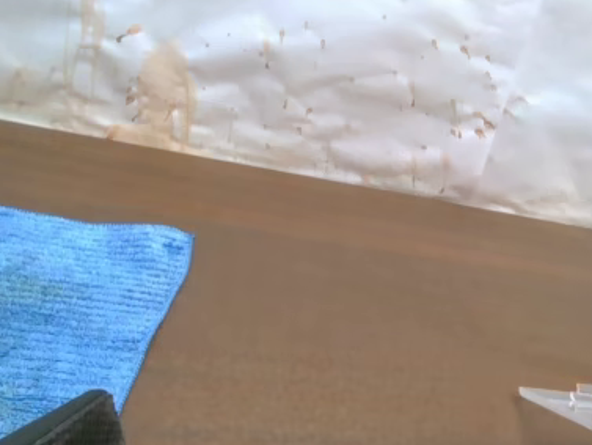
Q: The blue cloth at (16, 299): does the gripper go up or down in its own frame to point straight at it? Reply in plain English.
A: In the end effector's frame, pointing straight at the blue cloth at (16, 299) requires the gripper to move down.
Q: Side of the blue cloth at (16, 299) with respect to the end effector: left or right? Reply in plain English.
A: From the hand's current position, the blue cloth is to the left.
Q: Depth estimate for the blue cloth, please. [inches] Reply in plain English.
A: The camera sees the blue cloth at a depth of 12.9 inches.
